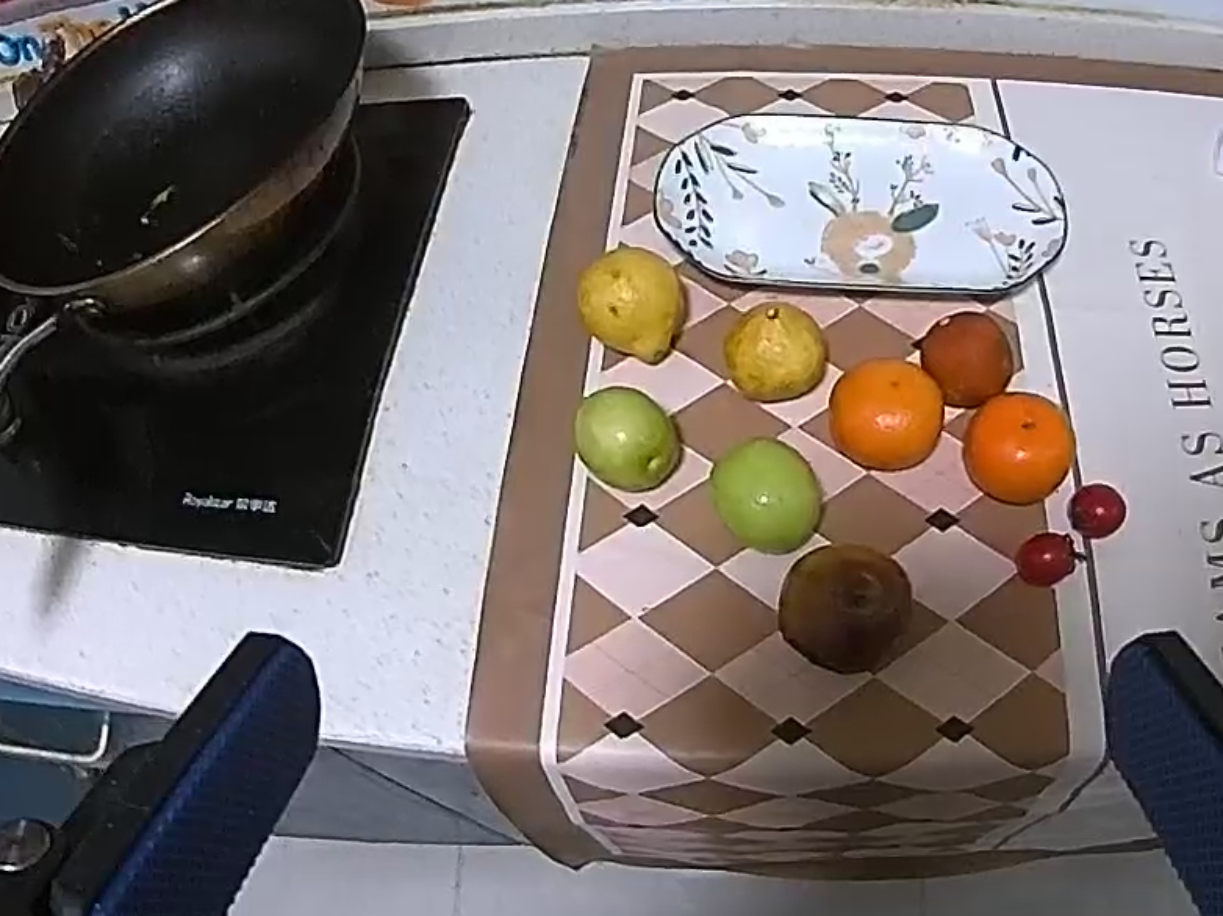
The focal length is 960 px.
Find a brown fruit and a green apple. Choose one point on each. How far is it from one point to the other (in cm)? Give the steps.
Brown fruit: at (845, 597), depth: about 43.7 cm
Green apple: at (767, 493), depth: about 48.5 cm
Gap across the image: about 5.5 cm
Depth gap = 48.5 - 43.7 = 4.8 cm
Total distance = sqrt(gap across the image^2 + depth gap^2) = sqrt(5.5^2 + 4.8^2) = 7.3 cm
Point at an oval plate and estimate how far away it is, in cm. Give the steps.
Position in the image: (828, 203)
Edge pixels: (656, 192), (1065, 219)
Apparent size = sqrt((1065 - 656)^2 + (219 - 192)^2) = 410 px
Physical size: about 27.8 cm
Distance from the camera = focal length * physical size / apparent size = 960 * 27.8 / 410 = 65.1 cm
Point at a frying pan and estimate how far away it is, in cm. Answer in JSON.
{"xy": [175, 146], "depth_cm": 63.8}
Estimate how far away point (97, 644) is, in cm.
48.4
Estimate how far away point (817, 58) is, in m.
0.752
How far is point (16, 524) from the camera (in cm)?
52.7
